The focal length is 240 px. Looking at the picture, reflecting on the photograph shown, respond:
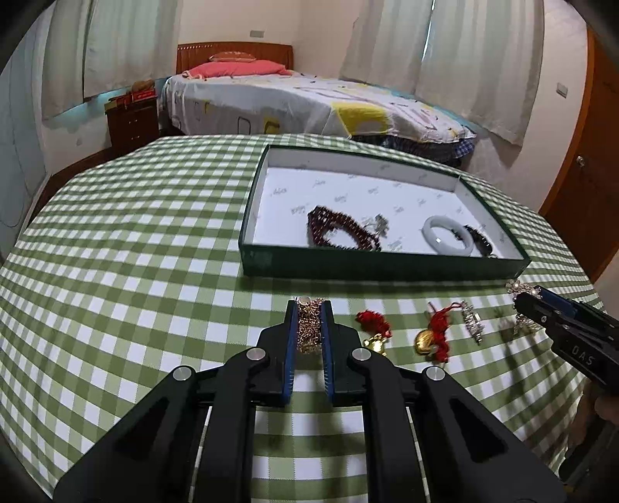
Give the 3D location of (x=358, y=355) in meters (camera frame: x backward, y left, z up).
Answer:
(-0.072, -0.016, -0.035)

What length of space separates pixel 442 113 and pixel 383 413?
71.92 inches

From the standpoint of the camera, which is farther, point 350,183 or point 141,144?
point 141,144

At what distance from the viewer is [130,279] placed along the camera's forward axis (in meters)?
0.161

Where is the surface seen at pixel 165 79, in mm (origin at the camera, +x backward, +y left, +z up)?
(-1426, 1299, 1523)

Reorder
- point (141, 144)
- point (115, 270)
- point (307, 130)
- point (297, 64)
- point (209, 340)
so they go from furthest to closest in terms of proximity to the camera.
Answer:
point (297, 64) > point (141, 144) > point (307, 130) > point (115, 270) > point (209, 340)

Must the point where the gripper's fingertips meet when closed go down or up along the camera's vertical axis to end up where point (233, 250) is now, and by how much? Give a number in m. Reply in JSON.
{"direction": "up", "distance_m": 0.034}

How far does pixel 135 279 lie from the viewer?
0.161 meters

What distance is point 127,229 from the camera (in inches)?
7.92

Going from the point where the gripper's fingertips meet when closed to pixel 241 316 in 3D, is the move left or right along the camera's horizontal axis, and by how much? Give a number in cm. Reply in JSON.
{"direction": "left", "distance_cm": 4.8}

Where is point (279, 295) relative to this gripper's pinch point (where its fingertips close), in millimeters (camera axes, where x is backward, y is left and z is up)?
(-44, 22, 1)

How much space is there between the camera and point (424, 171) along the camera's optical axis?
0.342 metres

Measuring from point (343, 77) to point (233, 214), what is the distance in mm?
2255

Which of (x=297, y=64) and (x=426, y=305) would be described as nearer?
(x=426, y=305)

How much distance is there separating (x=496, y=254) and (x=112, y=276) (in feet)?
1.448

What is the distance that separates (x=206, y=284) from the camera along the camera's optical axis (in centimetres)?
17.2

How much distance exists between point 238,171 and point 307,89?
1.797 feet

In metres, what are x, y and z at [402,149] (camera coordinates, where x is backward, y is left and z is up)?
(-0.765, -0.335, 0.365)

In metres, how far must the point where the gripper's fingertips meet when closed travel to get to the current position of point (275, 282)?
0.059

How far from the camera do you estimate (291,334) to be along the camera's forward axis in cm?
8.7

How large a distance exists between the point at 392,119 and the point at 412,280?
0.628 metres

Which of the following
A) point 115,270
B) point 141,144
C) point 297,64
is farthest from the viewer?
point 297,64

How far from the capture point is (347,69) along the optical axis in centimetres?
171.4

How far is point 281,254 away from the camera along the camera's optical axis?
0.542ft

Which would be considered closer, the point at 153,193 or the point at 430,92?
the point at 153,193

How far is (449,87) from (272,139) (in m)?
1.606

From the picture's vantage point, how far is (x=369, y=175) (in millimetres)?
343
